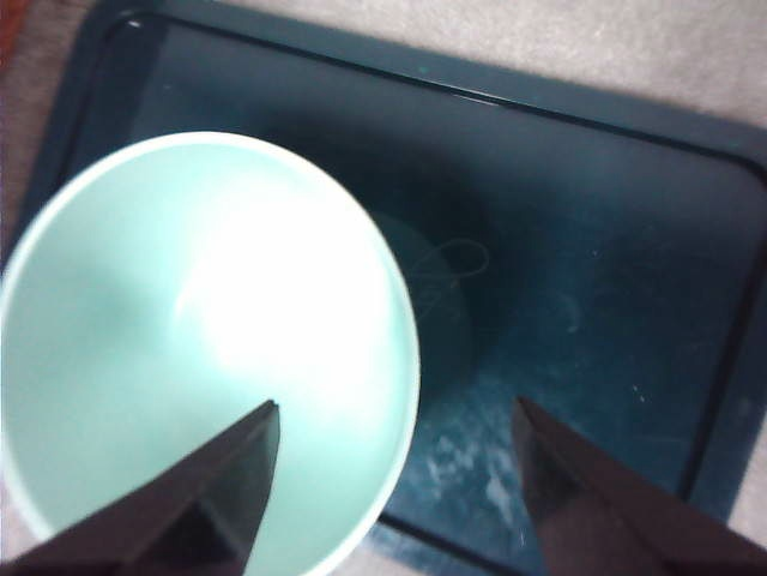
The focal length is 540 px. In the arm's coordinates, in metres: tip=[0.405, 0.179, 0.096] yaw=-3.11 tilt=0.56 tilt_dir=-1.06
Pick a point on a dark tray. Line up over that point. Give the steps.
Dark tray: at (599, 300)
Where the gripper would land: (405, 412)
Error right in the picture ≈ 0.050 m
Error up in the picture ≈ 0.031 m
Picture right, in the arm's axes = (cos(yaw), sin(yaw)) = (cos(-3.11), sin(-3.11)) = (-1.000, -0.032)
Picture up, in the arm's axes = (-sin(yaw), cos(yaw)) = (0.032, -1.000)
Move = error right × picture right + error up × picture up = 0.050 × (-1.000, -0.032) + 0.031 × (0.032, -1.000) = (-0.049, -0.033) m
Goal = tip + move = (0.405, 0.179) + (-0.049, -0.033) = (0.356, 0.146) m
Distance to move = √((-0.049)² + (-0.033)²) = 0.059 m
Lined up before the move (within 0.02 m)? 0.059 ≥ 0.02, so no
